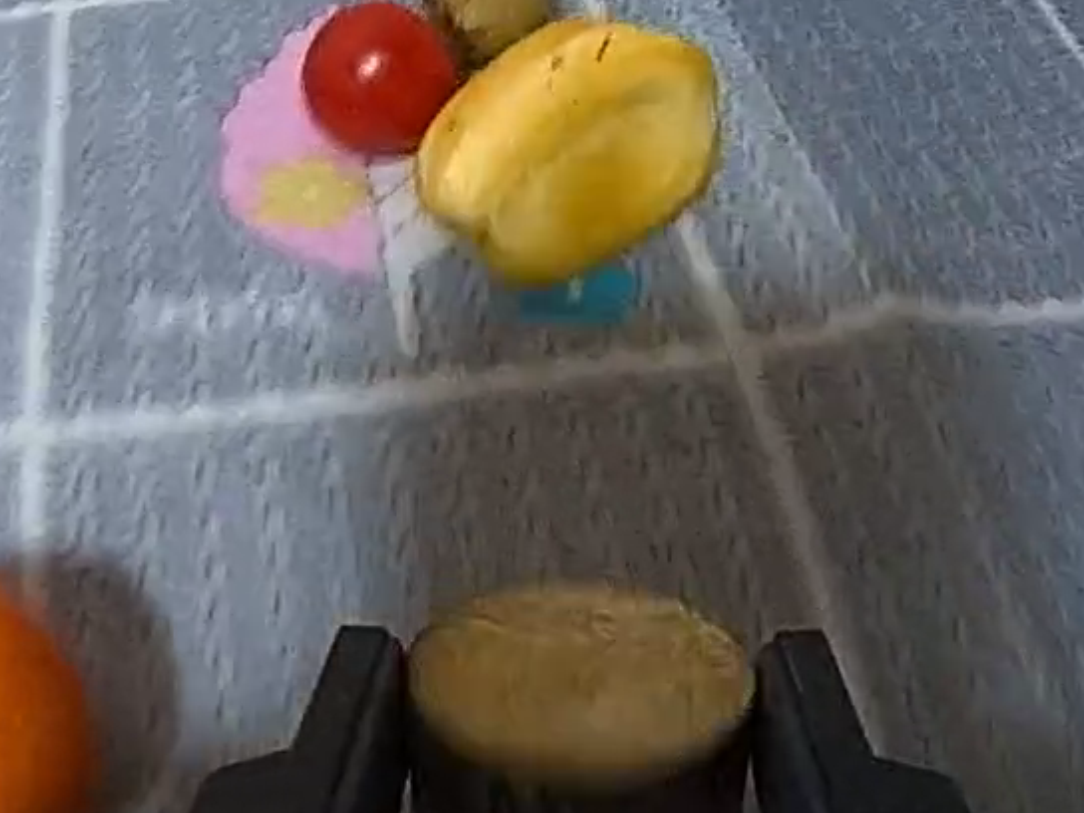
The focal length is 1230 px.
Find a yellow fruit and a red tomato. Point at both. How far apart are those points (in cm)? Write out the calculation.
Yellow fruit: at (578, 144), depth: about 18.4 cm
Red tomato: at (379, 62), depth: about 19.1 cm
Offset across the image: about 3.5 cm
Depth offset = 19.1 - 18.4 = 0.7 cm
Distance = sqrt(offset across the image^2 + depth offset^2) = sqrt(3.5^2 + 0.7^2) = 3.6 cm
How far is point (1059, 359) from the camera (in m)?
0.192
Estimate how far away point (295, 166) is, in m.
0.204
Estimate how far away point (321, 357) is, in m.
0.179
